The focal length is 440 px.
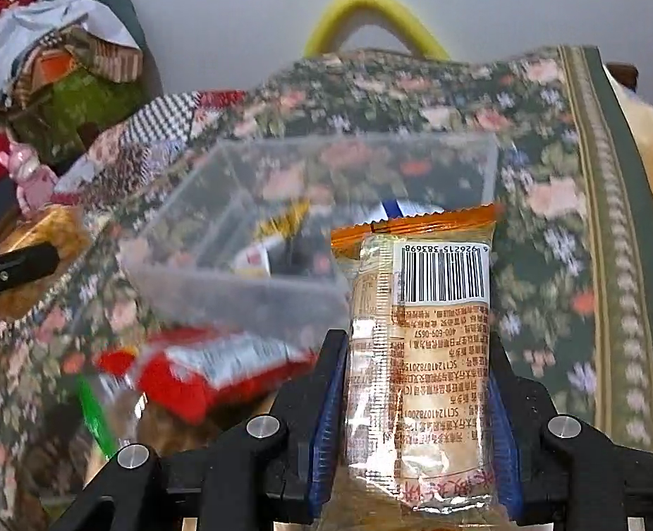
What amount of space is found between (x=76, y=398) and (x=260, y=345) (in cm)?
21.6

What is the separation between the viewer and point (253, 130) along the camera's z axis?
1.705ft

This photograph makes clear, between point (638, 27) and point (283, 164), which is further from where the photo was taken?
point (638, 27)

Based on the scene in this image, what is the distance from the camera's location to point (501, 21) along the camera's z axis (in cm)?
119.2

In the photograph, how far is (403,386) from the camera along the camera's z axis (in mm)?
97

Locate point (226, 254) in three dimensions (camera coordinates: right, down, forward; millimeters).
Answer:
(-93, -9, 396)

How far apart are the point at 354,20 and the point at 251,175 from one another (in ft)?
3.861

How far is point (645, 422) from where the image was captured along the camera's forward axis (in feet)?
0.586

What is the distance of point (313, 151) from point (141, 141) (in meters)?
0.799

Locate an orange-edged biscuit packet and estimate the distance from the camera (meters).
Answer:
(422, 379), 0.097 meters

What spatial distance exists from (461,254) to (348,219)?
0.904ft

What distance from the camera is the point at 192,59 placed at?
5.099 ft

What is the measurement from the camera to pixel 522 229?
0.319 metres

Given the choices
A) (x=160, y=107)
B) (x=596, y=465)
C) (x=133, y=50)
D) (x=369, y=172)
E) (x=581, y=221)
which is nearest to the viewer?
(x=596, y=465)

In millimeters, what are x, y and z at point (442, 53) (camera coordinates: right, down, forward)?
(376, -725, 1328)

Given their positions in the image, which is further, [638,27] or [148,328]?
[638,27]

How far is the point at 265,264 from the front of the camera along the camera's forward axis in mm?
315

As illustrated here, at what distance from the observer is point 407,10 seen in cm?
125.0
